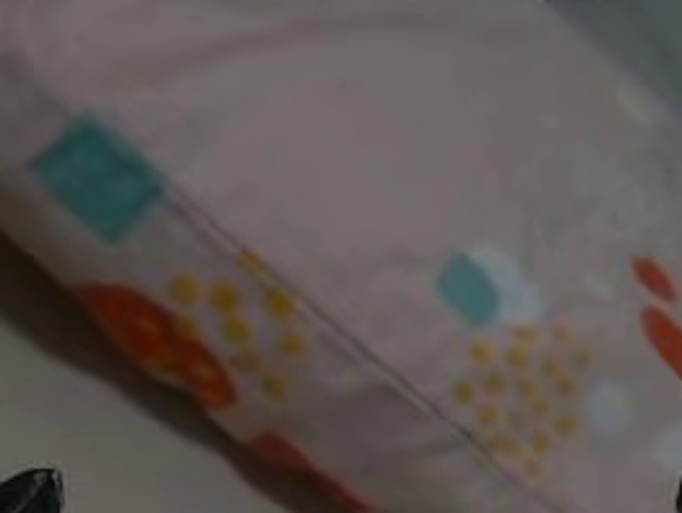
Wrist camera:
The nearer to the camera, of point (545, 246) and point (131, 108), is point (131, 108).
